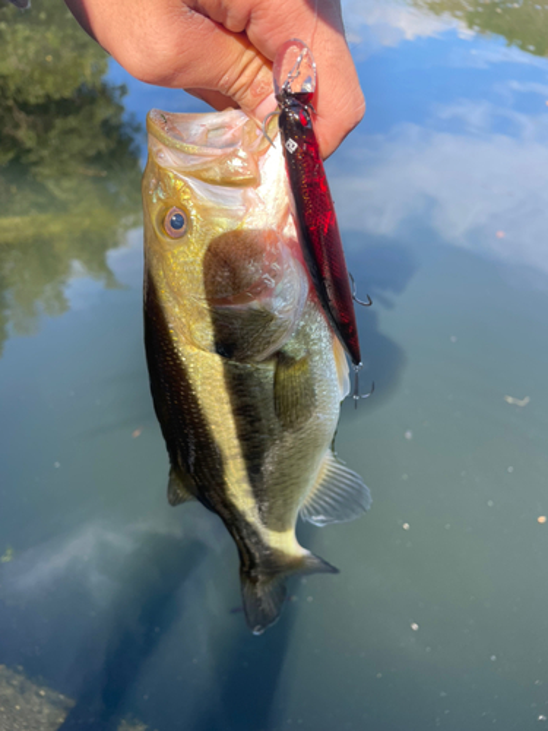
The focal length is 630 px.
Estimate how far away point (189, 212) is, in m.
0.233
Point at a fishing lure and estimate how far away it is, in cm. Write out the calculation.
Position in the image: (314, 193)
Endpoints: (285, 44), (355, 398)
Apparent size = √((355 - 285)² + (398 - 44)²) = 361 px
Physical size ≈ 11.8 cm
Depth = focal length · physical size / apparent size = 630 · 11.8 / 361 = 20.6 cm
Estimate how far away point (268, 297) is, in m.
0.238
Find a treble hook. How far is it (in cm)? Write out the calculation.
Position in the image: (357, 388)
Endpoints: (357, 407), (360, 363)
Apparent size = √((360 - 357)² + (407 - 363)²) = 44 px
Physical size ≈ 1.8 cm
Depth = focal length · physical size / apparent size = 630 · 1.8 / 44 = 25.8 cm
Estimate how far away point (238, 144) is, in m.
0.224
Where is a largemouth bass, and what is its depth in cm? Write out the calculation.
Position in the image: (240, 351)
Endpoints: (196, 114), (275, 619)
Apparent size = √((275 - 196)² + (619 - 114)²) = 511 px
Physical size ≈ 20.2 cm
Depth = focal length · physical size / apparent size = 630 · 20.2 / 511 = 24.9 cm
